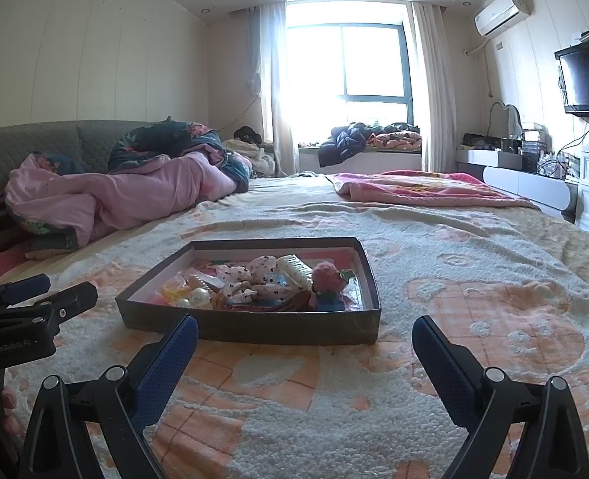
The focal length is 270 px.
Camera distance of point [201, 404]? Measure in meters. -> 0.166 m.
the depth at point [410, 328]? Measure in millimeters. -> 252 mm.
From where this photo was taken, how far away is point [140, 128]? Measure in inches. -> 46.2 in.
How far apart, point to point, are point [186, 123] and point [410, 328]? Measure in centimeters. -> 157.9 cm.
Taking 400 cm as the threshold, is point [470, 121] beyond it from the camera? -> No.
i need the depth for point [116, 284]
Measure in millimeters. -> 406 mm.
